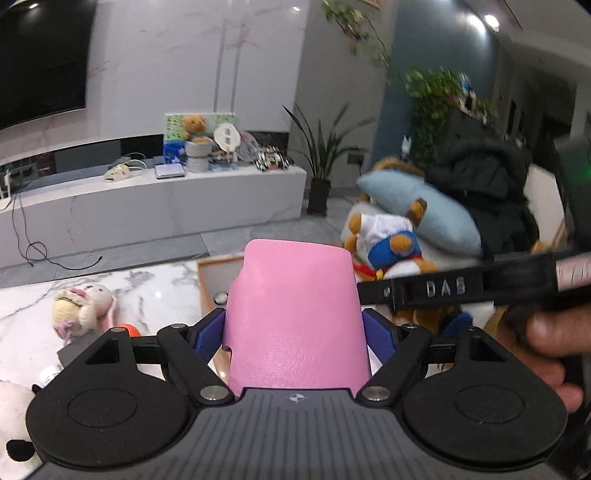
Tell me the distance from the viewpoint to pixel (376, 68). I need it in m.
1.641 m
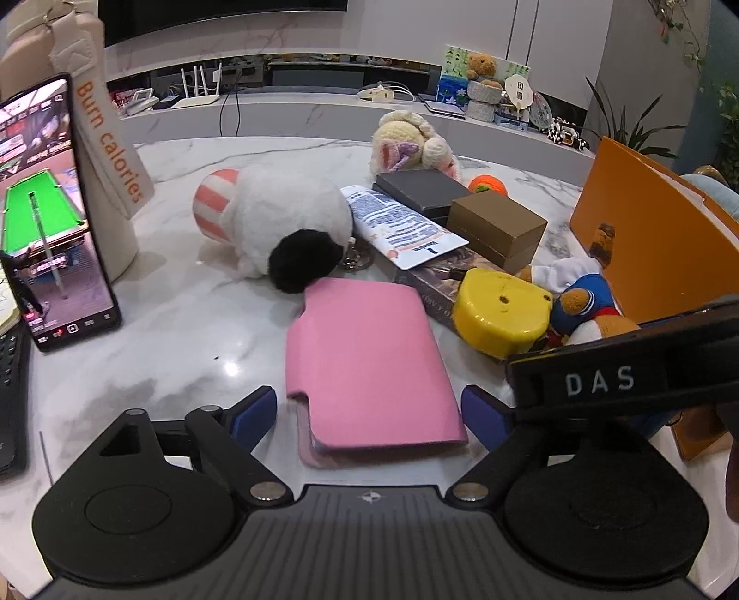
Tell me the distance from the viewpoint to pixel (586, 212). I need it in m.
0.309 m
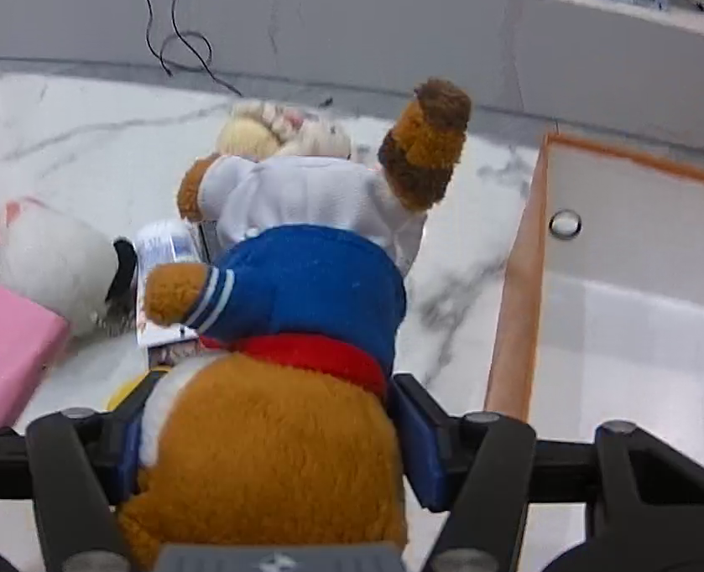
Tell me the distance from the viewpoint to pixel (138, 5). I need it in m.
1.389 m
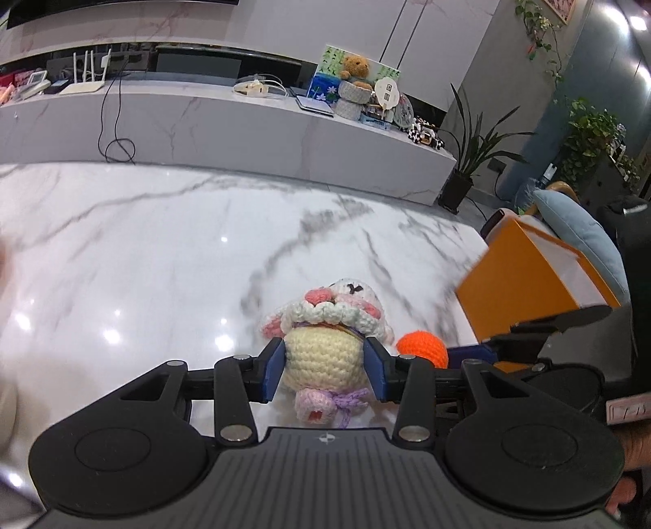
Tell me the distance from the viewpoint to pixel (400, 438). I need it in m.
0.060 m
